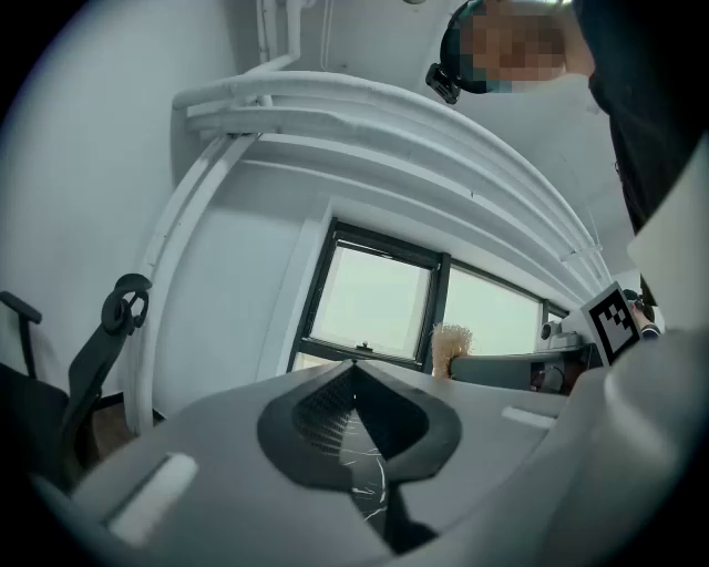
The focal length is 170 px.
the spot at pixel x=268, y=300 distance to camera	30.8 inches
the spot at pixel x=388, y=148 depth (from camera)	28.1 inches
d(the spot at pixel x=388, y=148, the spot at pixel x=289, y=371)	54.9 inches
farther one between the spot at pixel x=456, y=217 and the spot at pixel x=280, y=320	the spot at pixel x=456, y=217
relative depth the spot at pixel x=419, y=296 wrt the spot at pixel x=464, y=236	10.0 inches
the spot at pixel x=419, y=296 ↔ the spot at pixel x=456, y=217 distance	25.4 inches
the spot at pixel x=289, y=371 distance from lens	37.1 inches
